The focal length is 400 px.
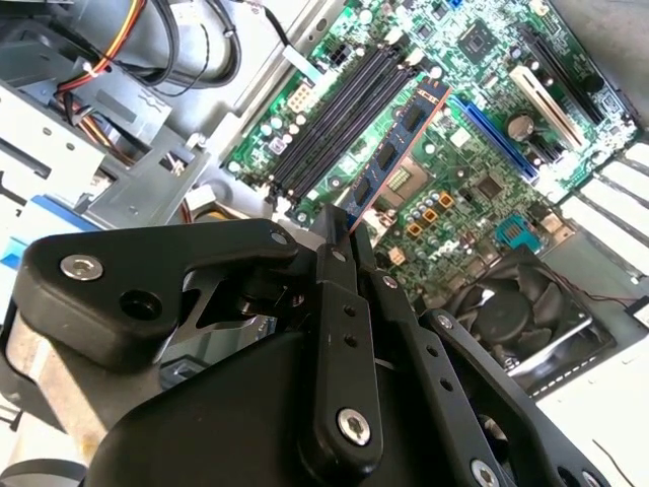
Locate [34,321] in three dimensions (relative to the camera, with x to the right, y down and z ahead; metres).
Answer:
(-0.048, 0.013, 0.066)

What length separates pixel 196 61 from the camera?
0.977 feet

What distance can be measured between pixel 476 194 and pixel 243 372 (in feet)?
1.048

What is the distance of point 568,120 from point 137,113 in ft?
1.039

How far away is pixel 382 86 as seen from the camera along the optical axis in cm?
29.6

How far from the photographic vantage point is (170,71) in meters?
0.280

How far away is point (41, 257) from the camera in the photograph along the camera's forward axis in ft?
0.223

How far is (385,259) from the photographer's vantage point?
0.378 meters

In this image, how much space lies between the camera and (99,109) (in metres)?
0.265

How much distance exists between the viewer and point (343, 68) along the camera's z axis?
292mm

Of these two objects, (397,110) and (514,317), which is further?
(397,110)

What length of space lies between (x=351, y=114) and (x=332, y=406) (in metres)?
0.273

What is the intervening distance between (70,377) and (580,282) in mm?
321

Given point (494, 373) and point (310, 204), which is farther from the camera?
point (310, 204)

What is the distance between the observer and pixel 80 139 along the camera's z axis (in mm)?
173

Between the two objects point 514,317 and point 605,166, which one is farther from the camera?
point 605,166

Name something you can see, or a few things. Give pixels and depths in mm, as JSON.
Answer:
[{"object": "ram", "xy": [398, 147], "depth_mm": 144}, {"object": "green motherboard", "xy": [477, 152], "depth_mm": 329}, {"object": "fan", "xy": [517, 305], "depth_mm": 288}]

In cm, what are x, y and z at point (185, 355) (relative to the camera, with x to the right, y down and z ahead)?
(-8.8, 7.2, 25.4)
